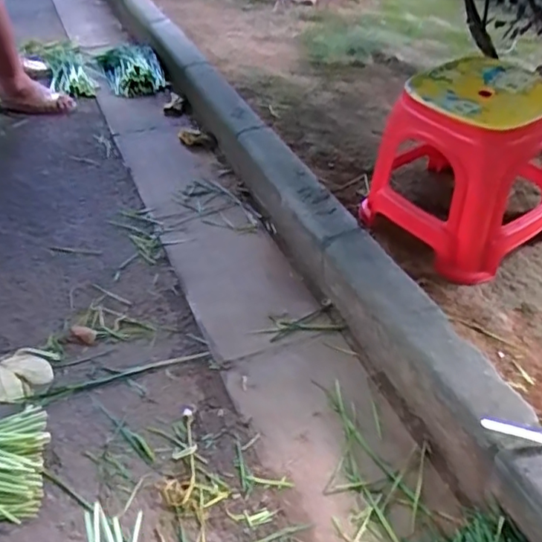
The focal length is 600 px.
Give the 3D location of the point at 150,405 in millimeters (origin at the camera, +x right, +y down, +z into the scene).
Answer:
(-196, 219, 972)

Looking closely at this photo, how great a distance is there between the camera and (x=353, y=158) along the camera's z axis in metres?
1.422

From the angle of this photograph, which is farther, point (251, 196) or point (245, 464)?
point (251, 196)

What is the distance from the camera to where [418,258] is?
115.3 cm

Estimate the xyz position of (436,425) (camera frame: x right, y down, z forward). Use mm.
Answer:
(251, 234, 885)

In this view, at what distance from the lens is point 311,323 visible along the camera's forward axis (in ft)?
3.639

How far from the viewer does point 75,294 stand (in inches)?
47.49

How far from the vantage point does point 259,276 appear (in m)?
1.219

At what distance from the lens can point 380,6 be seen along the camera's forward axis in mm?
2475

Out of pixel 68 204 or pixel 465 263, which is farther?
pixel 68 204

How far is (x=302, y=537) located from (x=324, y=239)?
524 millimetres

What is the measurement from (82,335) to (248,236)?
0.418 metres

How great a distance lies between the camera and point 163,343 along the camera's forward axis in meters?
1.083

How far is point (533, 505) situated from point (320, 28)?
1.829 meters

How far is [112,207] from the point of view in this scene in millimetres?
1430

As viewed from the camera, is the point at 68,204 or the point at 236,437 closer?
the point at 236,437

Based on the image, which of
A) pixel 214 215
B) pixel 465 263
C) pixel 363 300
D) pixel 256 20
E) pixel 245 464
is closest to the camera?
pixel 245 464

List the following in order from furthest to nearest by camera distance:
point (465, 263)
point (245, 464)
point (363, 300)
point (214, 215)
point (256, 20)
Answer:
1. point (256, 20)
2. point (214, 215)
3. point (465, 263)
4. point (363, 300)
5. point (245, 464)

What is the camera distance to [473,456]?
800 mm

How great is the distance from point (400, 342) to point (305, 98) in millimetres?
1001

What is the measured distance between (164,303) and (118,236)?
0.850ft

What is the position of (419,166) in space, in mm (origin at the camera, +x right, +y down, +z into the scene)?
(335, -234, 1338)

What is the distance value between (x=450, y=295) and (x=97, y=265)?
71.7cm
